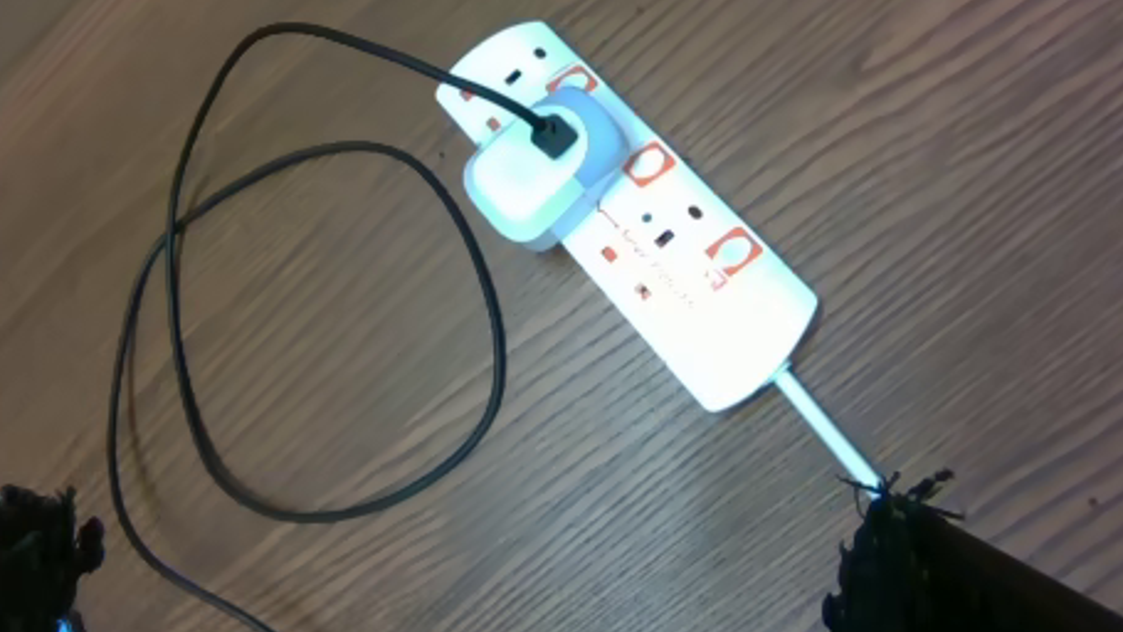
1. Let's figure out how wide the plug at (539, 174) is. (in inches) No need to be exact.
3 inches
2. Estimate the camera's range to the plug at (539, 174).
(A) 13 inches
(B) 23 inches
A
